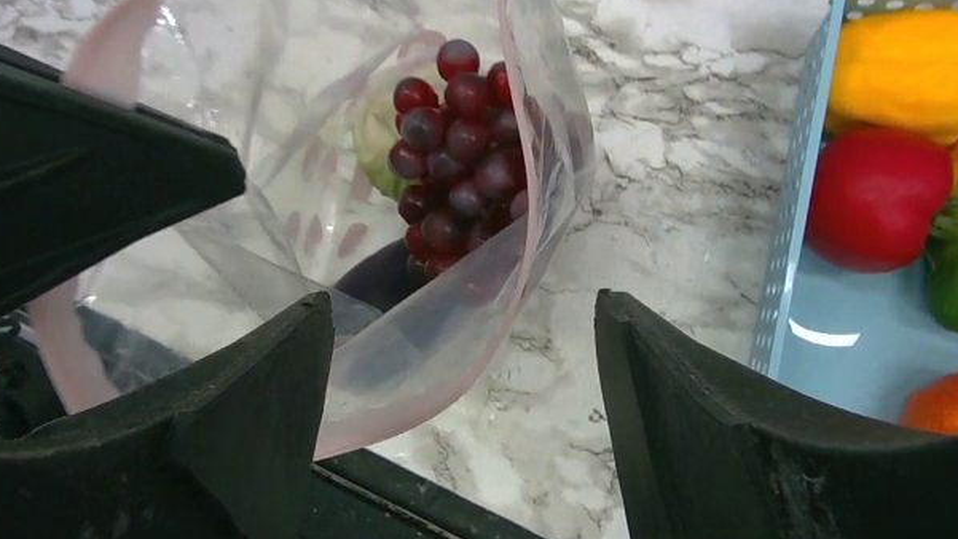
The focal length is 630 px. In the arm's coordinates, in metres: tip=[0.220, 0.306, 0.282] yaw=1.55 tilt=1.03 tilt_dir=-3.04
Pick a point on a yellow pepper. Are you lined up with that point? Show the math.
Yellow pepper: at (909, 72)
Where the gripper would land if lowered straight down: (565, 318)
Error right in the image ≈ 0.189 m
Error up in the image ≈ 0.124 m
Image right, in the arm's axes = (cos(yaw), sin(yaw)) = (cos(1.55), sin(1.55)) = (0.021, 1.000)
Image up, in the arm's axes = (-sin(yaw), cos(yaw)) = (-1.000, 0.021)
Move = error right × image right + error up × image up = 0.189 × (0.021, 1.000) + 0.124 × (-1.000, 0.021) = (-0.120, 0.192) m
New position = tip + move = (0.220, 0.306) + (-0.120, 0.192) = (0.100, 0.498) m
Distance to move = √((-0.120)² + 0.192²) = 0.226 m
Lined up (within 0.02 m)? 0.226 ≥ 0.02, so no
